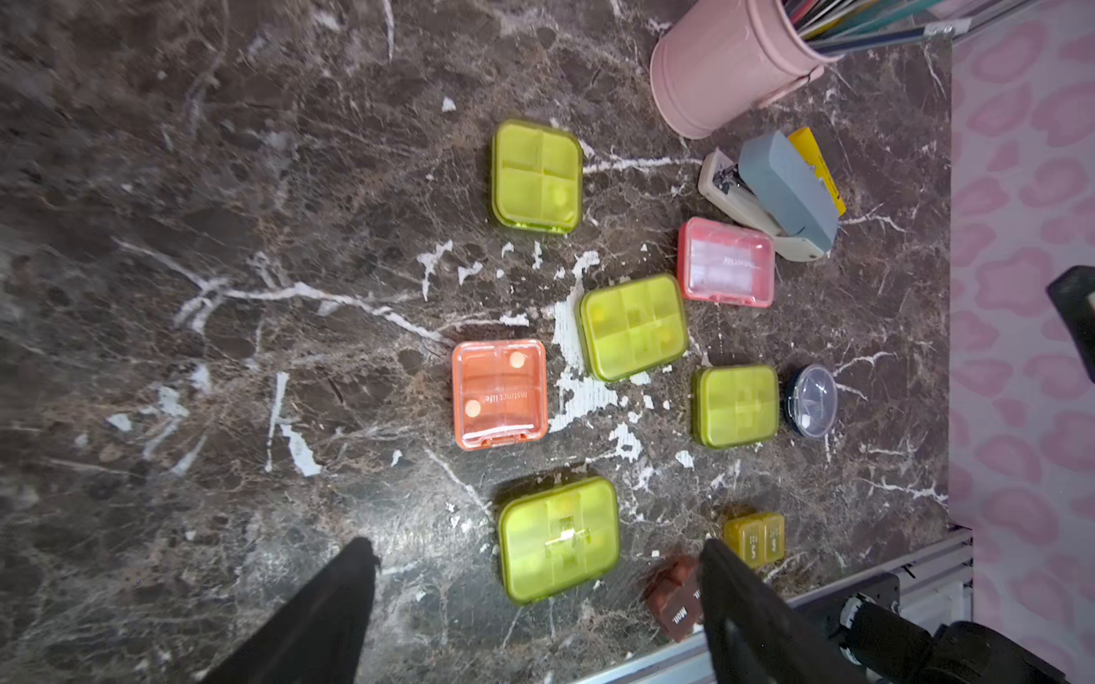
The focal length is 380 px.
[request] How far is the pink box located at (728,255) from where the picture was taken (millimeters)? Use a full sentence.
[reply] The pink box located at (728,255) has a depth from the camera of 350 mm.
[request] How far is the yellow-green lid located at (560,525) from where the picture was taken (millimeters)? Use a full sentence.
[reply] The yellow-green lid located at (560,525) has a depth from the camera of 283 mm.
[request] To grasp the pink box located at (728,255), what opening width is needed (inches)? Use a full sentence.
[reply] Measured across, the pink box located at (728,255) comes to 2.7 in.
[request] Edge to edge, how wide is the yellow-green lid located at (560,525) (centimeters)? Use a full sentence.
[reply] A gripper closing on the yellow-green lid located at (560,525) needs an opening of about 9.5 cm.
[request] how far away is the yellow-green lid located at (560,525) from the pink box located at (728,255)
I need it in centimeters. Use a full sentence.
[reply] In the real scene, the pink box located at (728,255) and the yellow-green lid located at (560,525) are separated by 26.4 cm, point to point.
